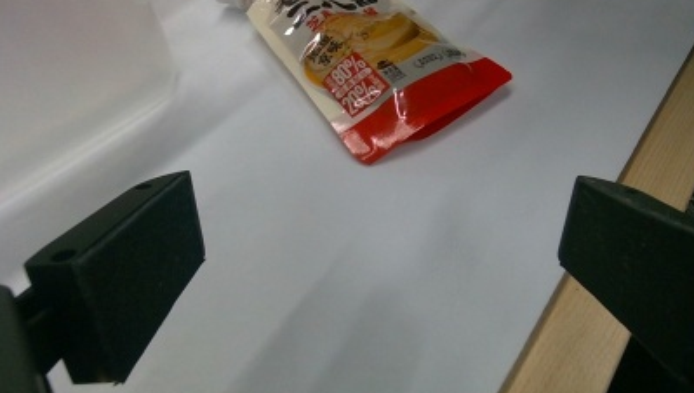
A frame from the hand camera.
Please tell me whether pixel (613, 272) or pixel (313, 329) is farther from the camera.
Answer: Pixel (313, 329) lies farther out.
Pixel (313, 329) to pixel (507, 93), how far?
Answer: ~15.3 centimetres
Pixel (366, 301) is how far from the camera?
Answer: Maybe 14.0 centimetres.
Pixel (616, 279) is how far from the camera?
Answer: Looks like 7.6 centimetres.
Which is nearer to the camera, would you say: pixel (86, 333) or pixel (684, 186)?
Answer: Pretty sure it's pixel (86, 333).
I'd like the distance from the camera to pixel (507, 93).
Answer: Pixel (507, 93) sits about 19.7 centimetres away.
